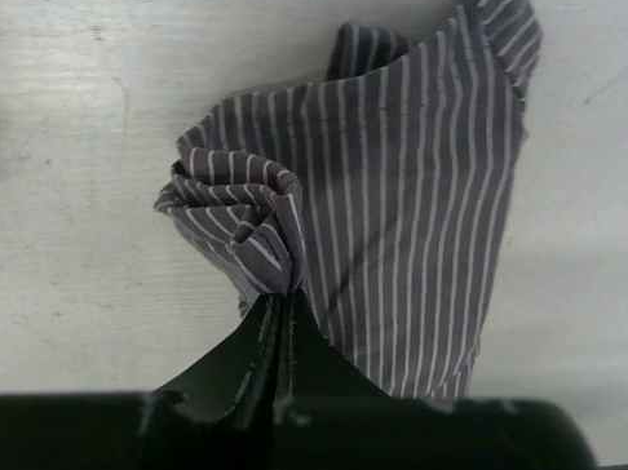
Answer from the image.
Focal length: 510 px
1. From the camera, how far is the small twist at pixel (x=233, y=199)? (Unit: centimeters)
Maybe 16.4 cm.
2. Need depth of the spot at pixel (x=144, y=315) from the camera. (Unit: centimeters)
23.5 cm or so.
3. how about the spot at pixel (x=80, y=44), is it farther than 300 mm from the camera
No
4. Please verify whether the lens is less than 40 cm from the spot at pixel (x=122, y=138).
Yes
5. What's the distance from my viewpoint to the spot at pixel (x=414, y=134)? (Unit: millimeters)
187 mm, roughly.
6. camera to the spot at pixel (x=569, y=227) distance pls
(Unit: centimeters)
I'd estimate 23.0 cm.
